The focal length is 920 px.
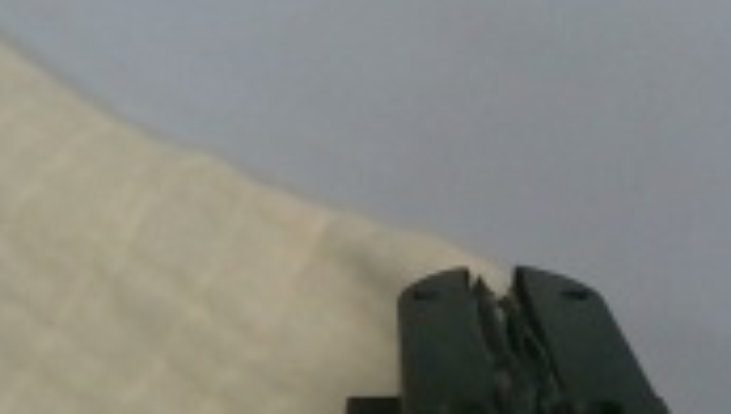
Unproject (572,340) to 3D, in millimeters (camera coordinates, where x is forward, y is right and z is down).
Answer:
(89, 20, 13)

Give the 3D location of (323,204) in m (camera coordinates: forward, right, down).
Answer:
(0.152, -0.007, 0.000)

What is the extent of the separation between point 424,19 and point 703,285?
2.80 inches

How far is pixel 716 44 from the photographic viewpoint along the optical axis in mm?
168

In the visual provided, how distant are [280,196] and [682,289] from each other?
67 millimetres

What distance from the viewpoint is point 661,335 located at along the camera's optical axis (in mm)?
138

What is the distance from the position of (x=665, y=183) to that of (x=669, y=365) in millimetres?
33

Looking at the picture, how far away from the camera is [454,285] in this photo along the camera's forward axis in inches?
4.32

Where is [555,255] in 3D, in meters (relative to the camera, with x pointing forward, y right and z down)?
(0.147, 0.031, 0.008)

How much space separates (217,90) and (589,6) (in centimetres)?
7.1

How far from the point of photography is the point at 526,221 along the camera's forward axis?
15.1 centimetres

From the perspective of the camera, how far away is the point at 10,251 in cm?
15.3

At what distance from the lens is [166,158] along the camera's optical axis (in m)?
0.161

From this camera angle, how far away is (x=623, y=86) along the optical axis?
6.45 inches

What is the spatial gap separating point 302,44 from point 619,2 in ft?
0.196

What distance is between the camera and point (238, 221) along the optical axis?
14.8cm

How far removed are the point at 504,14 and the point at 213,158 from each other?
0.060 meters

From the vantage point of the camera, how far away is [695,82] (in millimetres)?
163
